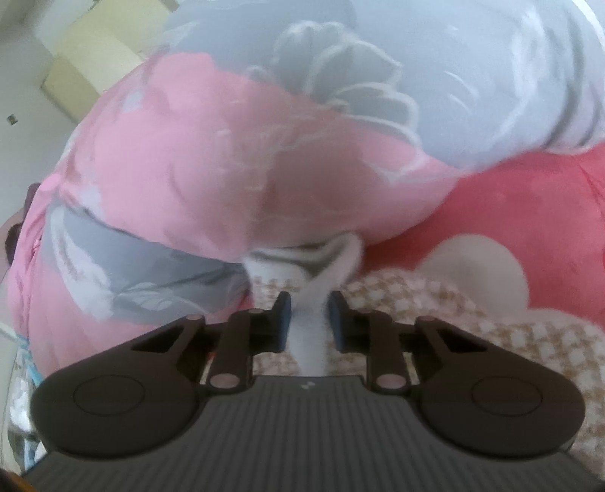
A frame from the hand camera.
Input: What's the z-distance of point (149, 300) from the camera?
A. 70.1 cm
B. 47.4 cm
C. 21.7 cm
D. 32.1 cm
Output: C. 21.7 cm
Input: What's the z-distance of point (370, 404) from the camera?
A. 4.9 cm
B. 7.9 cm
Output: A. 4.9 cm
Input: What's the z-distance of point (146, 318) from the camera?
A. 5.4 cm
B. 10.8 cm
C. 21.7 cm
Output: C. 21.7 cm
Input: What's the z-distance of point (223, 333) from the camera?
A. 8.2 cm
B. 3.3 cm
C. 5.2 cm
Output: A. 8.2 cm
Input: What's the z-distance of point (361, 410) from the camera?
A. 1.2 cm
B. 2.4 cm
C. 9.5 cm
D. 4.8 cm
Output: D. 4.8 cm
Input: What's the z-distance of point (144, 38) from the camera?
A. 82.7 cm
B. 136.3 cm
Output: B. 136.3 cm
